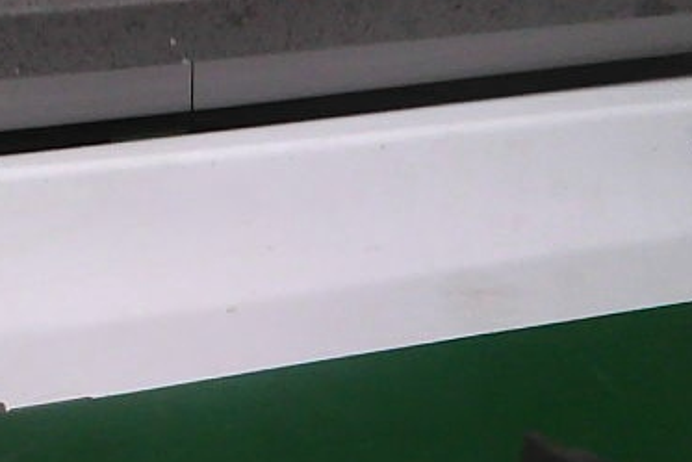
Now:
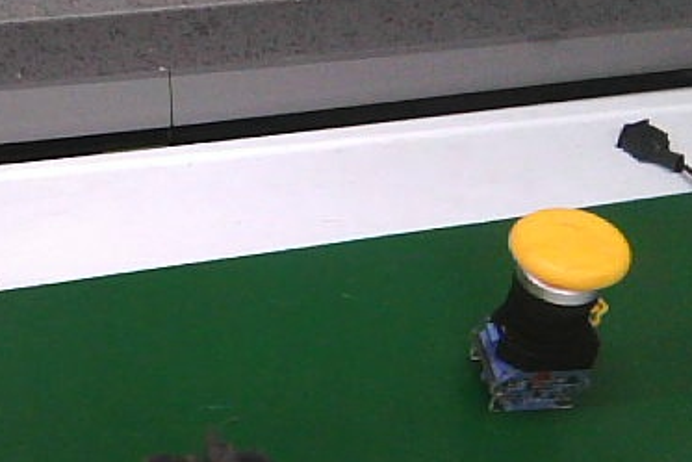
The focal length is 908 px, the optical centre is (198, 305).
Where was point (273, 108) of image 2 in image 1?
[310, 91]
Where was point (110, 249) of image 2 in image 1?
[126, 282]
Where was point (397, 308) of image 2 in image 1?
[469, 446]
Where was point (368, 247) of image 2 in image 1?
[434, 354]
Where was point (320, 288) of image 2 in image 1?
[379, 413]
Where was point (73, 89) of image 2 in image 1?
[79, 79]
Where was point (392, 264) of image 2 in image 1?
[462, 380]
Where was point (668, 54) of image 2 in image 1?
out of view
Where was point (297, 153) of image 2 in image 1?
[336, 148]
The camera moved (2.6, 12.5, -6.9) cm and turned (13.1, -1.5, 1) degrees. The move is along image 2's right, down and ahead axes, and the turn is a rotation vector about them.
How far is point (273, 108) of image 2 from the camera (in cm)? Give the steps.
Match in image 1: (310, 91)
Lens distortion: small
With the camera's turn undone = (310, 91) rotated by (-13.1, 1.5, -1) degrees = (329, 300)
Parallax in y = 300 - 108 = 192 px
Pixels from centre = 300 - 305 = -5 px
Depth = (focal length * move down - pixels from centre * move ahead) / parallax = (908 * 12.5 - (-5) * (-6.9)) / 192 = (11350 - 34.5) / 192 = 11315.5 / 192 = 58.9 cm
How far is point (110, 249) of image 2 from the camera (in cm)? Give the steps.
Match in image 1: (126, 282)
Lens distortion: small
With the camera's turn undone = (126, 282) rotated by (-13.1, 1.5, -1) degrees = (150, 493)
Parallax in y = 493 - 249 = 244 px
Pixels from centre = 493 - 305 = 188 px
Depth = (focal length * move down - pixels from centre * move ahead) / parallax = (908 * 12.5 - 188 * (-6.9)) / 244 = (11350 - (-1297.2)) / 244 = 12647.2 / 244 = 51.8 cm
